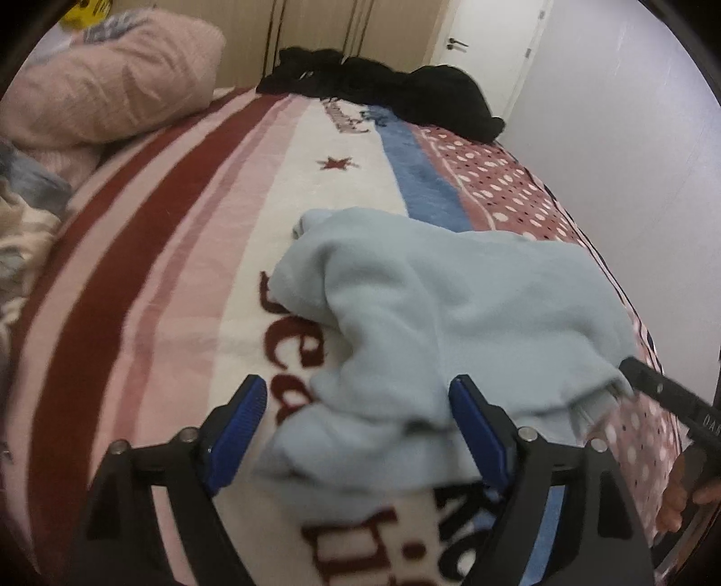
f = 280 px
### Of the black garment @ (387, 85) and the bed blanket @ (180, 252), is the latter farther from the camera? (yes/no)
No

### Distance from camera: which is greater, the point at (554, 191) or the point at (414, 98)?
The point at (554, 191)

### How much farther off is the point at (194, 137) than the point at (239, 454)?
Approximately 253 mm

### How far into the scene is the point at (299, 199), counting from the camera?
Approximately 244 mm

